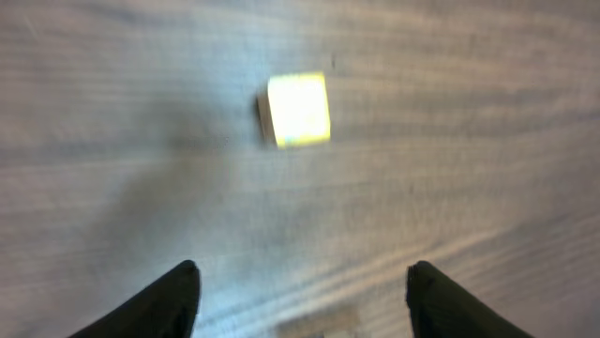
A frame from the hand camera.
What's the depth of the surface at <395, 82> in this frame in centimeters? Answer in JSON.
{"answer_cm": 20.0}
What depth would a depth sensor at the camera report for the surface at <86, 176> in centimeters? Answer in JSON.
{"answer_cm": 15.4}
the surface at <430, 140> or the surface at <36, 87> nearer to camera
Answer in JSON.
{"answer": "surface at <36, 87>"}
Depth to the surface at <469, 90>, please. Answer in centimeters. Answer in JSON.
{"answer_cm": 21.9}
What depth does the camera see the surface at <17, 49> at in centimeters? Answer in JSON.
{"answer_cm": 14.0}
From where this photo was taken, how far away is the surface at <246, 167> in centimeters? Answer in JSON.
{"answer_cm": 17.8}
